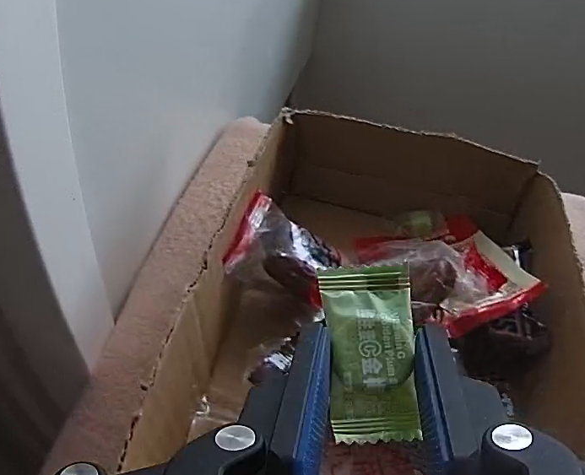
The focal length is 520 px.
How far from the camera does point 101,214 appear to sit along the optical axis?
23.3 cm

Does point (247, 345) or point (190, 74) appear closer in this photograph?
point (247, 345)

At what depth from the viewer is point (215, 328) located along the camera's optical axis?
23.5 centimetres

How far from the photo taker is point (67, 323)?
0.661ft

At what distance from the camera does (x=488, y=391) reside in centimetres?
9.2

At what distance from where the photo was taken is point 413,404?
11.5 cm

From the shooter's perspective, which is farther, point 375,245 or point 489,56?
point 489,56

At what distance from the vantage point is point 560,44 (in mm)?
668

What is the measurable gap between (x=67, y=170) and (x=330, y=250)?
132 millimetres

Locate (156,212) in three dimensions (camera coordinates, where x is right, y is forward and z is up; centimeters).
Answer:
(-8.3, 30.9, 1.5)

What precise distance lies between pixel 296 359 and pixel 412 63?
0.731 metres

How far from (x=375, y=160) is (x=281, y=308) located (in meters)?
0.108

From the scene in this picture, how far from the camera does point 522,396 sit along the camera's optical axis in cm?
23.3

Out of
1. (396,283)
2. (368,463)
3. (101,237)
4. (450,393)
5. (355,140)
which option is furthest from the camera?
(355,140)

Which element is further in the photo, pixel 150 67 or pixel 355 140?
pixel 355 140

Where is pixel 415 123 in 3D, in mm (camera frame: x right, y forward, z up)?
(200, 821, 187)

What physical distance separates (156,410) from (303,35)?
23.61 inches

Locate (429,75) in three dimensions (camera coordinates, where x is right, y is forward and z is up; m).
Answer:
(0.209, 0.759, 0.252)

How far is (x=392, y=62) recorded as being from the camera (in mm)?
760

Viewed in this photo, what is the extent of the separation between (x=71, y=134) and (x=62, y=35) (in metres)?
0.041

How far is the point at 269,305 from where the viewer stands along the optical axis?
10.57 inches

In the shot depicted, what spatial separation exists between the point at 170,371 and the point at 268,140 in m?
0.139

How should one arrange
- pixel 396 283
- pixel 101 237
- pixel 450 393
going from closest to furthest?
pixel 450 393 < pixel 396 283 < pixel 101 237
